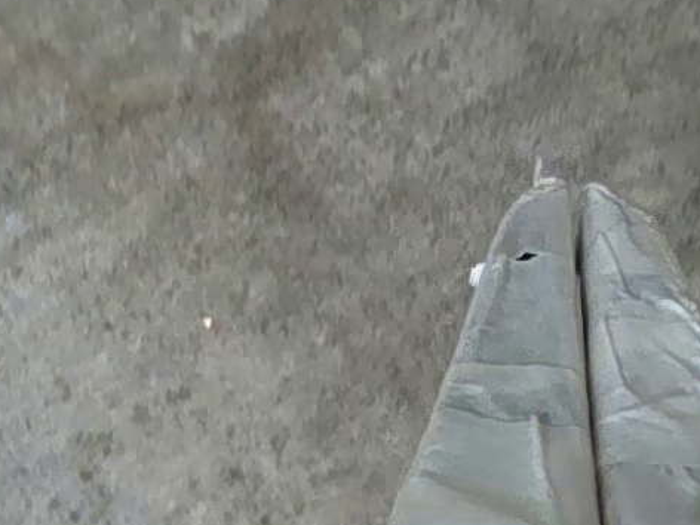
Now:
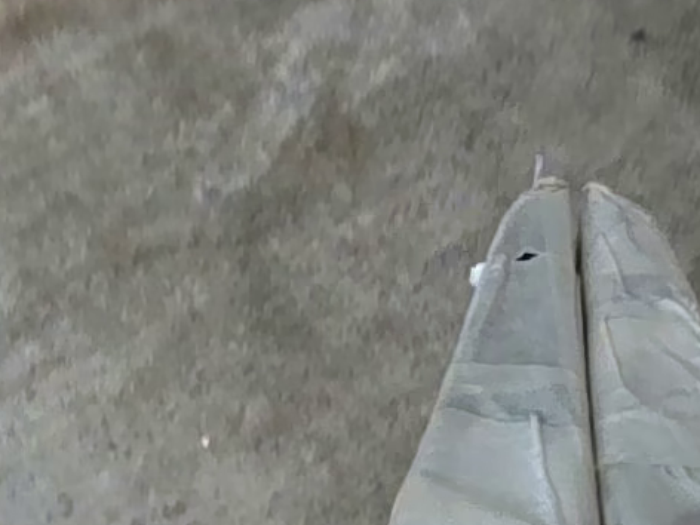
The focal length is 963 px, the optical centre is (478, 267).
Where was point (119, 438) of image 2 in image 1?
[115, 318]
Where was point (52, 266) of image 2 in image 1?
[29, 126]
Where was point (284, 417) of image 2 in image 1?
[291, 295]
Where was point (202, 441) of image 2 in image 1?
[204, 321]
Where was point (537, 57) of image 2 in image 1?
out of view
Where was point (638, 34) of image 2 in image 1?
out of view
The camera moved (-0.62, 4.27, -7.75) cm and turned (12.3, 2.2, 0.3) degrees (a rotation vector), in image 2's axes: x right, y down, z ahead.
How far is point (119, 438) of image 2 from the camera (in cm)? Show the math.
In image 1: (115, 318)
Lens distortion: small
Corrected for the turn = (115, 318) rotated by (-12.3, -2.2, -0.3) degrees = (59, 536)
Disparity in y = 536 - 438 = 98 px
Pixels from centre = 536 - 267 = 269 px
Depth = (focal length * move down - pixels from centre * move ahead) / disparity = (963 * 4.27 - 269 * (-7.75)) / 98 = (4112.01 - (-2084.75)) / 98 = 6196.76 / 98 = 63.2 cm
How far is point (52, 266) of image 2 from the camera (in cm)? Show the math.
In image 1: (29, 126)
Lens distortion: small
Corrected for the turn = (29, 126) rotated by (-12.3, -2.2, -0.3) degrees = (-13, 336)
Disparity in y = 336 - 266 = 70 px
Pixels from centre = 336 - 267 = 69 px
Depth = (focal length * move down - pixels from centre * move ahead) / disparity = (963 * 4.27 - 69 * (-7.75)) / 70 = (4112.01 - (-534.75)) / 70 = 4646.76 / 70 = 66.4 cm
